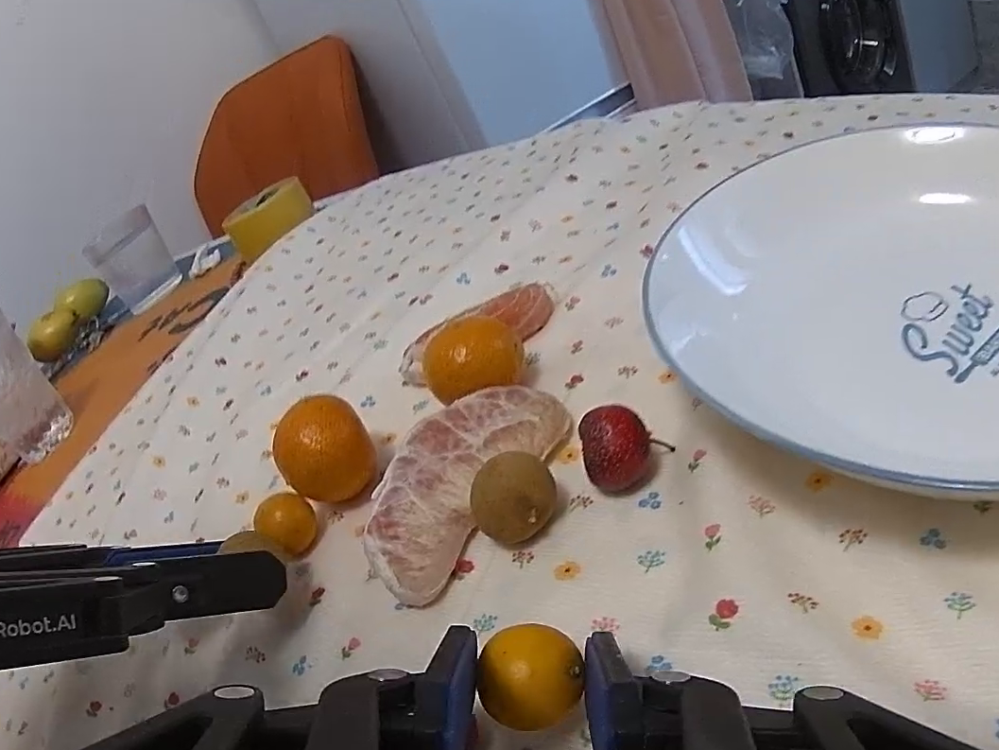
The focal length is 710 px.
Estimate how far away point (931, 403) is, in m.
0.187
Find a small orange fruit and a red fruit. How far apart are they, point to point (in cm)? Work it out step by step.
Small orange fruit: pixel (323, 446), depth ≈ 24.9 cm
Red fruit: pixel (617, 443), depth ≈ 20.7 cm
Gap across the image ≈ 10.1 cm
Depth gap = 24.9 - 20.7 = 4.2 cm
Total distance = sqrt(gap across the image^2 + depth gap^2) = sqrt(10.1^2 + 4.2^2) = 10.9 cm
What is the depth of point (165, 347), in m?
0.530
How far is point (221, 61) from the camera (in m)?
1.120
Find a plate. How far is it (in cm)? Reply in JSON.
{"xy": [938, 310], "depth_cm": 21.1}
